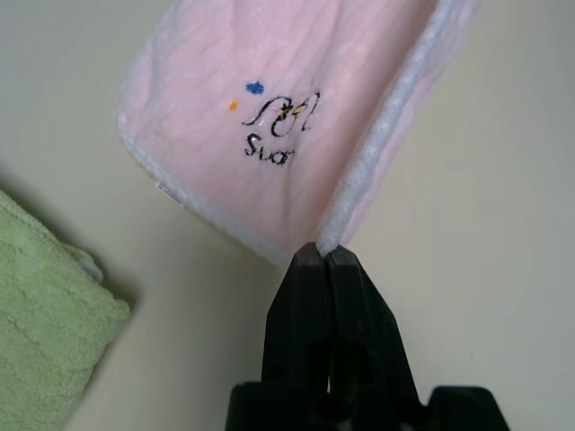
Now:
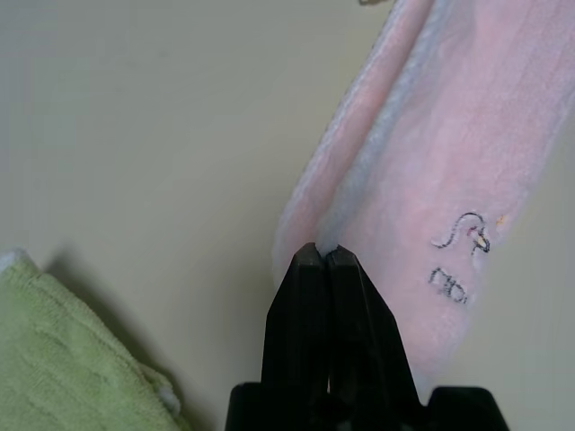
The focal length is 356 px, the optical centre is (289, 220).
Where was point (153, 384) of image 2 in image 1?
[73, 255]
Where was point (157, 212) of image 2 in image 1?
[67, 102]
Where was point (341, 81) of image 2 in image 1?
out of view
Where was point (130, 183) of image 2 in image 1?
[33, 72]
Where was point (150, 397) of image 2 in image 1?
[69, 261]
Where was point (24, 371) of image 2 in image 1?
out of view
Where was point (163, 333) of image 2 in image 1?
[83, 218]
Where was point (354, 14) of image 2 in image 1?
out of view
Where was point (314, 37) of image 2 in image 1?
out of view
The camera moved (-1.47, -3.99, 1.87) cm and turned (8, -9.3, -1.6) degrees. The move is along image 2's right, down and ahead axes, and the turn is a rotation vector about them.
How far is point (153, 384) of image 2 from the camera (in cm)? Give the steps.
Same point in image 1: (73, 255)
Lens distortion: small
Without the rotation = (73, 255) rotated by (-8, 9.3, 1.6) degrees = (141, 296)
Disparity in y = 296 − 384 = -88 px
Pixels from centre = 296 − 220 = 76 px
Depth = (focal length × move down − pixels from centre × move ahead) / disparity = (356 × (-3.99) − 76 × 1.87) / (-88) = (-1420.44 − 142.12) / (-88) = -1562.56 / (-88) = 17.8 cm
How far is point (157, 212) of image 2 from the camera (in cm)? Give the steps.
Same point in image 1: (67, 102)
Lens distortion: small
Without the rotation = (67, 102) rotated by (-8, 9.3, 1.6) degrees = (149, 157)
Disparity in y = 157 − 212 = -55 px
Pixels from centre = 157 − 220 = -63 px
Depth = (focal length × move down − pixels from centre × move ahead) / disparity = (356 × (-3.99) − (-63) × 1.87) / (-55) = (-1420.44 − (-117.81)) / (-55) = -1302.63 / (-55) = 23.7 cm
